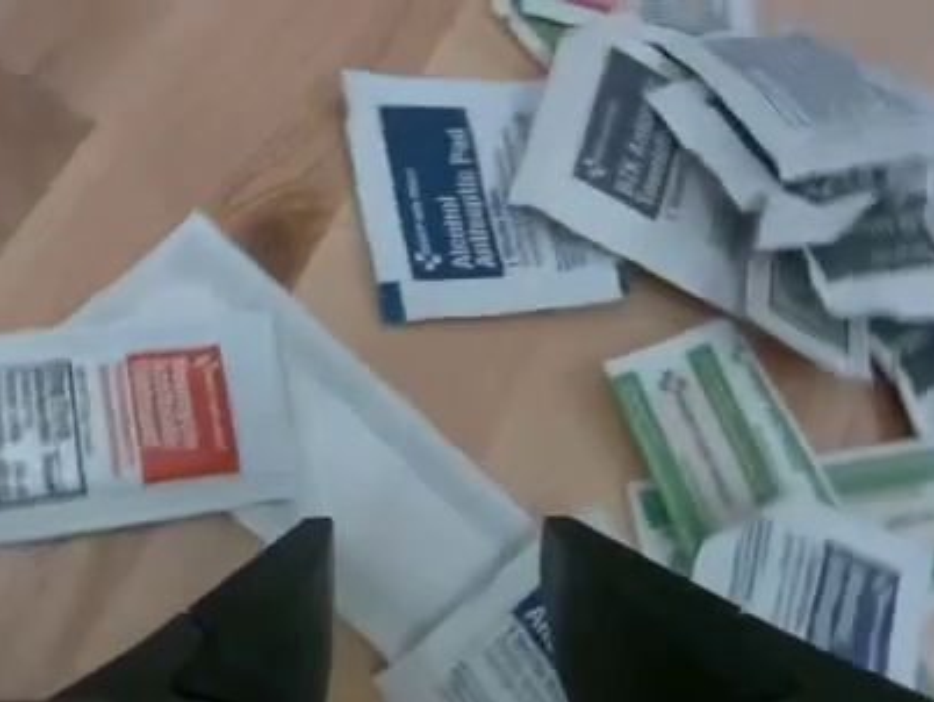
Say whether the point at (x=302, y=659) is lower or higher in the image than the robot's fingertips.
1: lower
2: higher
1
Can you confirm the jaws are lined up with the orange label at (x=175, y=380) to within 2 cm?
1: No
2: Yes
1
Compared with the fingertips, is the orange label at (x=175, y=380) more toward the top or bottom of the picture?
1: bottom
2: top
2
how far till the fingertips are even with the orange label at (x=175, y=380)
2.0 cm
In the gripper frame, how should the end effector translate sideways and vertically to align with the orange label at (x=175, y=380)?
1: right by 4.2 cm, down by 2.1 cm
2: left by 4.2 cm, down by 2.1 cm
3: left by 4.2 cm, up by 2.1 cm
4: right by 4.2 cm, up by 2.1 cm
3
